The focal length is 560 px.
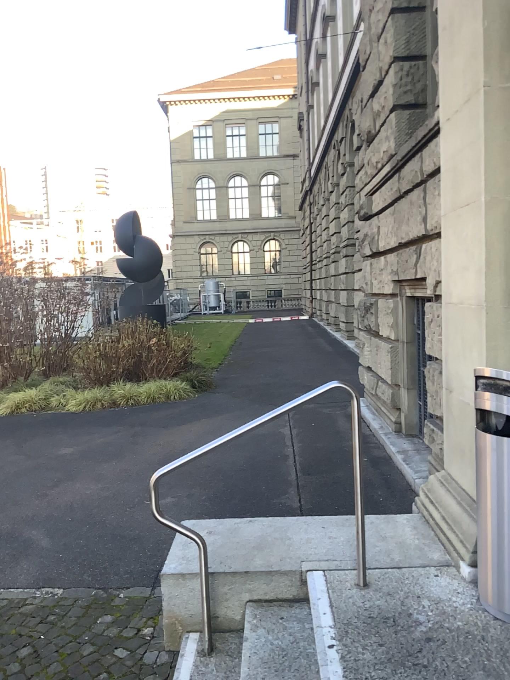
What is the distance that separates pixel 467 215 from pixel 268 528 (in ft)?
6.58

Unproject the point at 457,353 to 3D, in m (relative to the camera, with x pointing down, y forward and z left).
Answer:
(0.11, 3.01, -1.08)

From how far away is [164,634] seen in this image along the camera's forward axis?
294cm

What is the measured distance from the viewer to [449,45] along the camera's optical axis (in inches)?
124

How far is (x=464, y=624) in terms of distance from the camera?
227 centimetres

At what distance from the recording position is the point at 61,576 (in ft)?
11.9

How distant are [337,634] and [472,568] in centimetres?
79

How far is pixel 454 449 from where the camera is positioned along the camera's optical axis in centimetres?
304

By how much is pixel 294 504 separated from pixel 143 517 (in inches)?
48.4

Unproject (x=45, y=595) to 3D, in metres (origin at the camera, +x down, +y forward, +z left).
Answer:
(1.60, 3.42, 1.27)

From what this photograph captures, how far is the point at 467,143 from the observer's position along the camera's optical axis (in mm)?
2754

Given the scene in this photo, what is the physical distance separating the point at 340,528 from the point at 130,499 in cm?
235

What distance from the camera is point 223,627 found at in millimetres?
2770

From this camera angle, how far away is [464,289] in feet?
9.53

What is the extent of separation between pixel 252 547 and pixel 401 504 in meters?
1.95

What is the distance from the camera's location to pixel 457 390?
3.00 meters

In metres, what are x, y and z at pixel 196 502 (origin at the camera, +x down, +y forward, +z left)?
(1.47, 4.90, 0.50)
